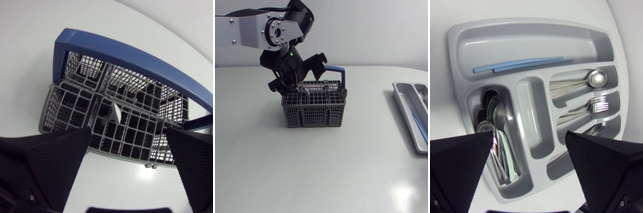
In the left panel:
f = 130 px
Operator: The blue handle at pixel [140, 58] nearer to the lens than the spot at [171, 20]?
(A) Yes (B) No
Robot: (A)
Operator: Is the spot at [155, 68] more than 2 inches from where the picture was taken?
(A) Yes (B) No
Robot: (A)
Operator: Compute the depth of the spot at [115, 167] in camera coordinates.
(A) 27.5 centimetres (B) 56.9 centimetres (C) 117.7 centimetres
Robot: (A)
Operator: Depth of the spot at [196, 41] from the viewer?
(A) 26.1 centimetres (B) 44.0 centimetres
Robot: (B)
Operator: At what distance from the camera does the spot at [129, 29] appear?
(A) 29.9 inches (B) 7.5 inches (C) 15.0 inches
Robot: (C)
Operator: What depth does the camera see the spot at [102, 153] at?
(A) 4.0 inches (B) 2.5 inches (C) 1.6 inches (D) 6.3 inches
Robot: (D)
